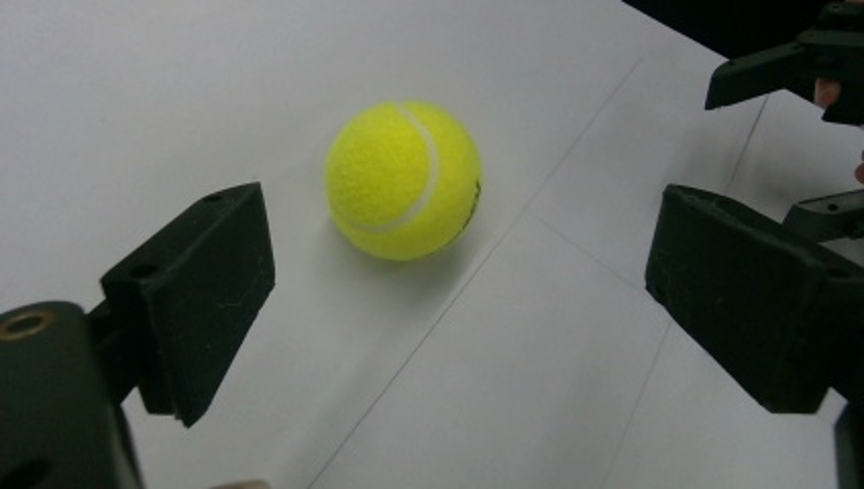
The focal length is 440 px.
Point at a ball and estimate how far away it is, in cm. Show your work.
Position in the image: (404, 178)
Edges: (404, 102), (404, 259)
Apparent size = 259 - 102 = 157 px
Real size ≈ 6.1 cm
Distance from the camera = focal length × real size / apparent size = 440 × 6.1 / 157 = 17.1 cm
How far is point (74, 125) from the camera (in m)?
0.21
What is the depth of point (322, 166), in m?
0.23
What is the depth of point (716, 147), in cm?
29.8
